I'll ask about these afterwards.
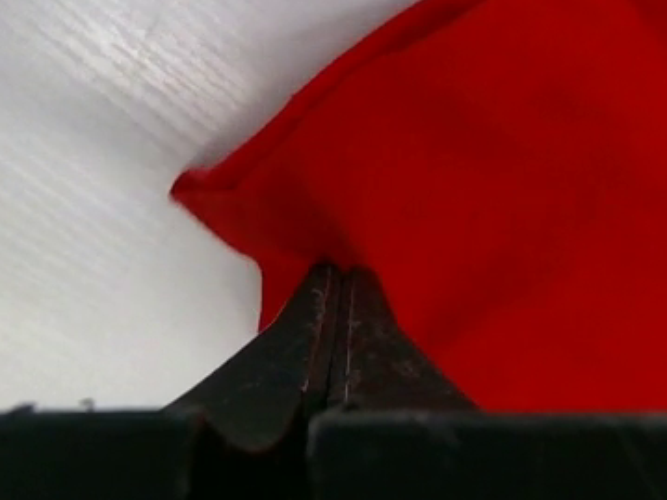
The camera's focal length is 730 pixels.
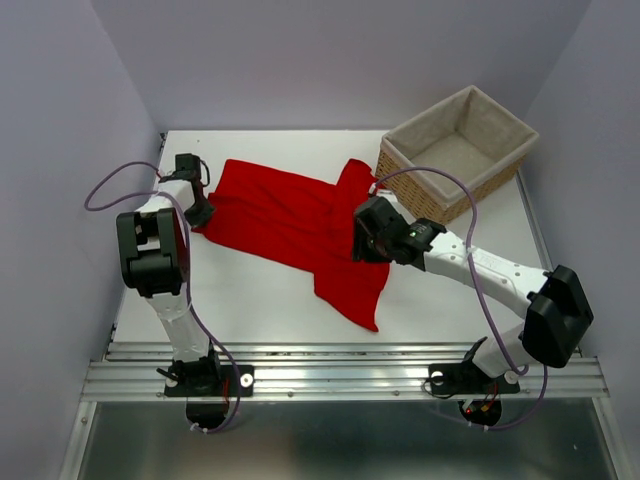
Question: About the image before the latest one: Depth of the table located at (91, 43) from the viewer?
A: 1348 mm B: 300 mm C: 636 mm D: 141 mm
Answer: D

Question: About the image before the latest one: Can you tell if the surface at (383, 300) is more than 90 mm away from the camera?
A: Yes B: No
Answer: A

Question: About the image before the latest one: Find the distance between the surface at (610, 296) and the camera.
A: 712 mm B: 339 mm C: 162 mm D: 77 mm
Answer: C

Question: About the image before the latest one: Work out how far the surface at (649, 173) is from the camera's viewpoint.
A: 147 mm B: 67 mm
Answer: A

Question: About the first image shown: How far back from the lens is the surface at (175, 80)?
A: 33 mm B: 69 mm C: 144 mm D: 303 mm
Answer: C

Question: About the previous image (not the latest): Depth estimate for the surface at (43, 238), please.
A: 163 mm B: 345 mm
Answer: A

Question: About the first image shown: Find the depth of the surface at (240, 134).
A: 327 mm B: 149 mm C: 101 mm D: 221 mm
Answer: B

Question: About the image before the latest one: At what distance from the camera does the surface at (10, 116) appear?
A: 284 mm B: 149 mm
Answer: B

